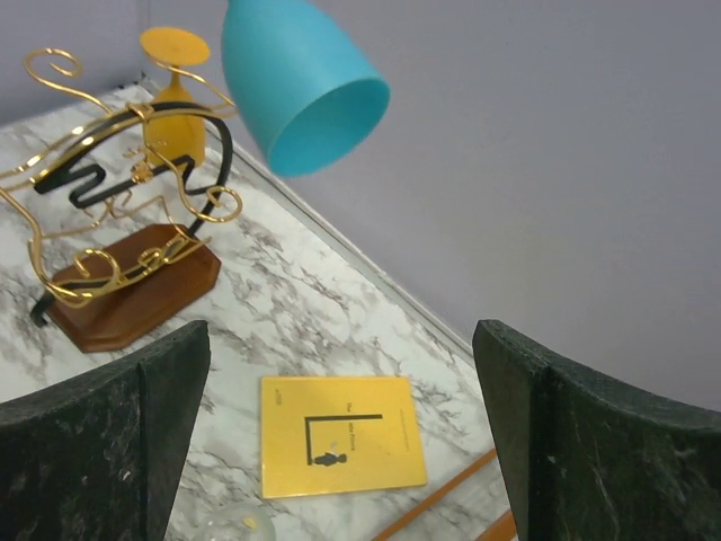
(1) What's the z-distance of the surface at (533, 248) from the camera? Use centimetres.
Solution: 59.1 centimetres
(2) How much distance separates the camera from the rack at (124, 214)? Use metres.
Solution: 0.656 metres
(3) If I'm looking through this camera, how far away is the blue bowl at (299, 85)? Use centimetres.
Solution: 22.3 centimetres
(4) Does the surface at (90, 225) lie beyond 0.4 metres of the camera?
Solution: yes
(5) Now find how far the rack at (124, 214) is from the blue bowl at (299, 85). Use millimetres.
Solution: 540 millimetres
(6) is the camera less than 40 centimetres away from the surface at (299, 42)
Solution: yes
